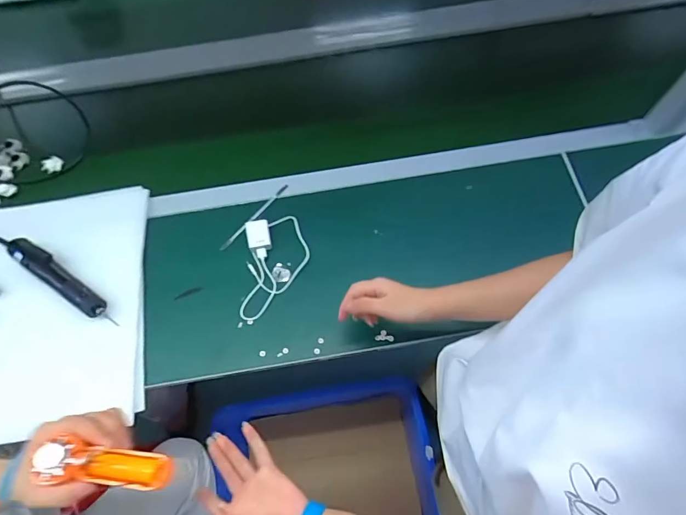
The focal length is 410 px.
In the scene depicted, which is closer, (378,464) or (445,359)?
(445,359)

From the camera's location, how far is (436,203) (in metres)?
0.728

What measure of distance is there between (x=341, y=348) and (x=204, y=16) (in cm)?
108.2

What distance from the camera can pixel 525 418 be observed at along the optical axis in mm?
322

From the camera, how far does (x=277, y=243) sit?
2.306 ft

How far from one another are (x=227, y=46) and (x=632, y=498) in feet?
3.196

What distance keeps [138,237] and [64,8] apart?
0.754 metres

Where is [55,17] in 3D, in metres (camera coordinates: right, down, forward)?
(-0.744, -0.620, 1.073)

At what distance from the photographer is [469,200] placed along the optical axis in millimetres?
730

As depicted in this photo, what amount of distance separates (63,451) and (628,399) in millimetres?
477

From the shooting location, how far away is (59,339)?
0.673 meters

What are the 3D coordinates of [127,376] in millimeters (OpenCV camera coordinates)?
(-380, 210, 721)

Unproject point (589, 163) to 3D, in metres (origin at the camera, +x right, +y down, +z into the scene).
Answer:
(0.451, -0.171, 0.744)

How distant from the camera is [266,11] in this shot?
4.016 ft

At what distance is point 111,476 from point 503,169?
0.731 metres

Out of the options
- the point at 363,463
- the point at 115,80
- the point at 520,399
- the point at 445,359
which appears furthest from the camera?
the point at 363,463

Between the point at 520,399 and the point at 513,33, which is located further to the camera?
the point at 513,33

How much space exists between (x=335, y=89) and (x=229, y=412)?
808 mm

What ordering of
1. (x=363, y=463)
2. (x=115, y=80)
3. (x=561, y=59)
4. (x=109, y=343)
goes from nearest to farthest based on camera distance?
(x=109, y=343) < (x=115, y=80) < (x=561, y=59) < (x=363, y=463)

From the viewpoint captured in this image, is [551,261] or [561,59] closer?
[551,261]

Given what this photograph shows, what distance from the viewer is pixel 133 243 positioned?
2.341 ft

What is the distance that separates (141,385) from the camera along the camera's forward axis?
2.007 feet

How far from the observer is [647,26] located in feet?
3.036
